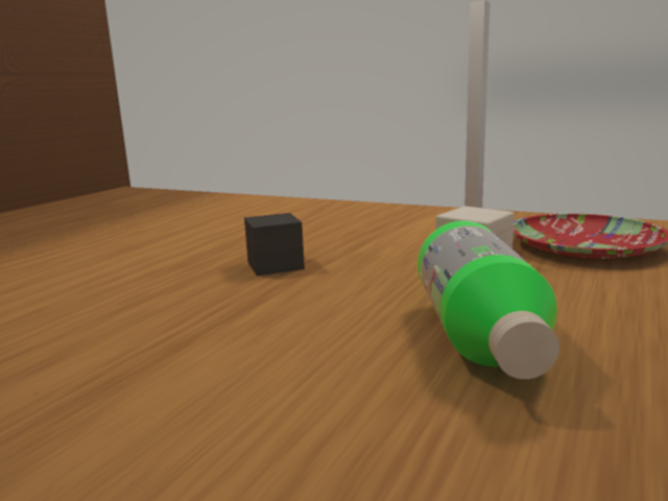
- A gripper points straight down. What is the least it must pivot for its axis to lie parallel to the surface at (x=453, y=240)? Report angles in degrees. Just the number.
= 63
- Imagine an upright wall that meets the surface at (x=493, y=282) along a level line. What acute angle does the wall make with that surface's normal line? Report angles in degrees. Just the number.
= 37
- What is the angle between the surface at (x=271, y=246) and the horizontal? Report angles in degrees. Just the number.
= 90
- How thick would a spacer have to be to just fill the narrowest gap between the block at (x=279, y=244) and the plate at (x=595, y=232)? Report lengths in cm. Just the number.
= 20.0
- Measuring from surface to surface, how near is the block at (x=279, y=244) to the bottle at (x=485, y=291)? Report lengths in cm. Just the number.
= 12.8
